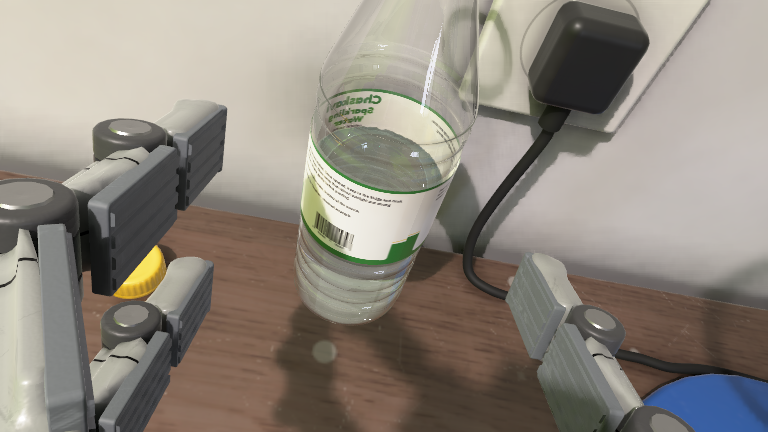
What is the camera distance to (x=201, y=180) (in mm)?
132

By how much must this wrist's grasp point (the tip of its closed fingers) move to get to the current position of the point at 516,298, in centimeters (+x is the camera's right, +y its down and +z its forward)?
(4.8, 1.1, 1.0)

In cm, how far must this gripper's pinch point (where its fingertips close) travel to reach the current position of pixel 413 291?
14.9

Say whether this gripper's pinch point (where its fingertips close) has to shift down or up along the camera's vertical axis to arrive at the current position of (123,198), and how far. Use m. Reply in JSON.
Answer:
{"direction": "up", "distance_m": 0.019}

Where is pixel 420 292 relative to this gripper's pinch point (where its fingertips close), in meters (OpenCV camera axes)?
(0.026, 0.030, 0.145)

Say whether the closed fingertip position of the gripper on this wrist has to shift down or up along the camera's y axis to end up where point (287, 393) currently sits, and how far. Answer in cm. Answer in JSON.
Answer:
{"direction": "down", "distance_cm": 7.1}

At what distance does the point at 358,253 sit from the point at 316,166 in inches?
1.74

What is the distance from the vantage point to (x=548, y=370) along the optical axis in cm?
13.4

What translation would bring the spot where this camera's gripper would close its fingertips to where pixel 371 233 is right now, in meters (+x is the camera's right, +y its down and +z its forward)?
(-0.001, -0.008, 0.055)

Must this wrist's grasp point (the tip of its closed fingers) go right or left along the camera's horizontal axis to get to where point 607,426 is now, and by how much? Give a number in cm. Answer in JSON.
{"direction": "right", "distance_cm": 5.3}

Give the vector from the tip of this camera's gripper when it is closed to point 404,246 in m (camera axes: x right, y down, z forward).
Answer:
(0.013, -0.002, 0.069)

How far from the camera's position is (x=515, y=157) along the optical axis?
0.923 ft

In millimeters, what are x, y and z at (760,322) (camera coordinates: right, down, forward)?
(260, 74, 342)

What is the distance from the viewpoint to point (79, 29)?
0.24m

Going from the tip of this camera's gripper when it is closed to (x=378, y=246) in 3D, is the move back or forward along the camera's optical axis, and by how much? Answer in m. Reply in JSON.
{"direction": "forward", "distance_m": 0.062}

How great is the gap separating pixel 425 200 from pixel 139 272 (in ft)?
0.51

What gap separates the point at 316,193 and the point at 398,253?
4.7 centimetres

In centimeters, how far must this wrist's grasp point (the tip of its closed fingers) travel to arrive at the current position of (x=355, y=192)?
4.7

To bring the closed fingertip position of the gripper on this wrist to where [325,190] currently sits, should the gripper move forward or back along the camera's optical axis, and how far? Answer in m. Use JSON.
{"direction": "forward", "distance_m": 0.049}

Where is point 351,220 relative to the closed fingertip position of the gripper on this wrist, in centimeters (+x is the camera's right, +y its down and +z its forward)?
(-0.9, -1.4, 5.1)
